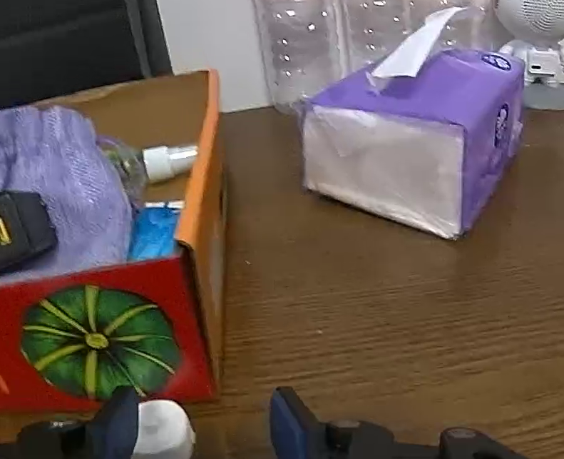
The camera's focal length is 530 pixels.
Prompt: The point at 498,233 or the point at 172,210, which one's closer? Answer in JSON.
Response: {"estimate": "point at 498,233"}

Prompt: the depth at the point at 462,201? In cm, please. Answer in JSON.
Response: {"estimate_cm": 25.5}

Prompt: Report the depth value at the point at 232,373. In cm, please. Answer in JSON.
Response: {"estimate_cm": 20.7}

